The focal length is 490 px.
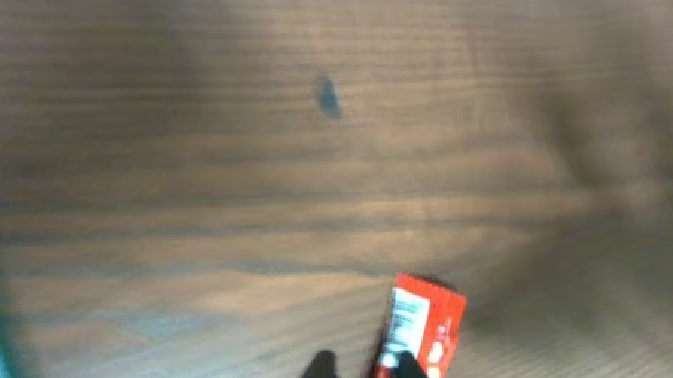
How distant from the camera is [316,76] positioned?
210 millimetres

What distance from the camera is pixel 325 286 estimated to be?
198 millimetres

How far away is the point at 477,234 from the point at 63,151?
0.578ft

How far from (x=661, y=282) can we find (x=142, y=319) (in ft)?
0.943

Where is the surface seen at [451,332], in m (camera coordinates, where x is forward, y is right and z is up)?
(0.210, 0.051, -0.064)

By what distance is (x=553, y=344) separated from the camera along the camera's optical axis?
24.1 centimetres

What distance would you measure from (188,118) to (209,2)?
0.049 m

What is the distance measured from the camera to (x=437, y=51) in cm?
23.6

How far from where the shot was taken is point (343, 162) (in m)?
0.209

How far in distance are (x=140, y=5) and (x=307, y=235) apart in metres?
0.108

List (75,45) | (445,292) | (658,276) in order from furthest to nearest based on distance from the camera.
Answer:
(658,276) > (445,292) > (75,45)

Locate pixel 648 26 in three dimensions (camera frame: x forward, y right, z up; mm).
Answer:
(306, 203, 106)

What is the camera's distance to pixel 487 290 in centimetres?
22.9

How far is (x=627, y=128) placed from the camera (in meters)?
0.285

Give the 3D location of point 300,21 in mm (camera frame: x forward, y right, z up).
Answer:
(210, -15, 71)

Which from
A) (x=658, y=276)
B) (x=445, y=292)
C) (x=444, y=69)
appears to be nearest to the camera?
(x=445, y=292)

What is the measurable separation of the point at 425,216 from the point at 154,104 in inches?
4.83

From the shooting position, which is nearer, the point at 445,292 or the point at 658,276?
the point at 445,292

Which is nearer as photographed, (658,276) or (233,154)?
(233,154)

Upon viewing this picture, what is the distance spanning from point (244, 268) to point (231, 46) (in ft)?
0.289

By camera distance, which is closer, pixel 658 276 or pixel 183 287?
pixel 183 287

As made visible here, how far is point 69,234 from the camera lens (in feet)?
0.544

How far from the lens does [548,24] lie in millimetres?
270
